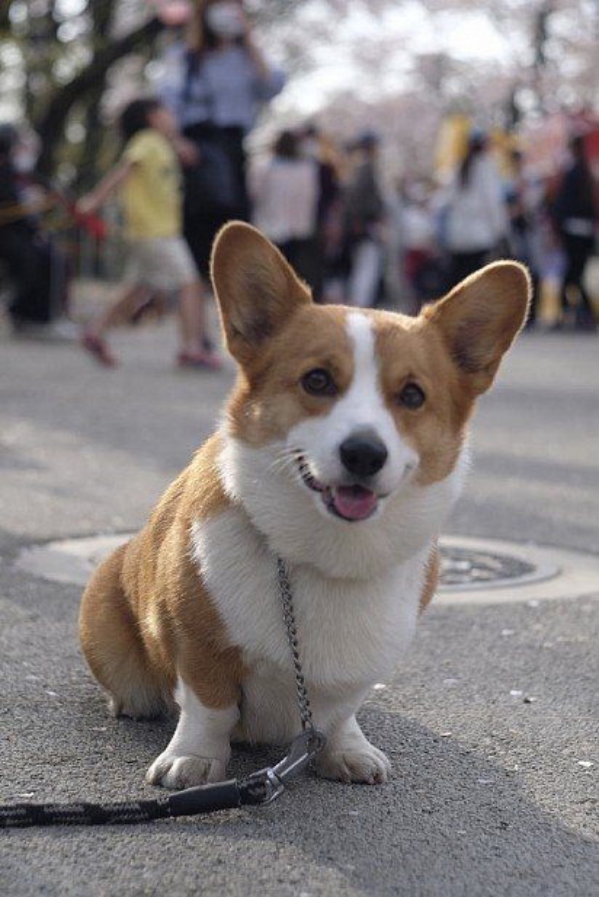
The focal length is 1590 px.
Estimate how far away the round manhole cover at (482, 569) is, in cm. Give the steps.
Opposite edges: (440, 569), (535, 571)
Real size ~ 33.3 cm
Size in the image = sqrt((535 - 440)**2 + (571 - 569)**2) = 95 px
Depth = focal length * real size / size in the image = 1590 * 33.3 / 95 = 557.3 cm
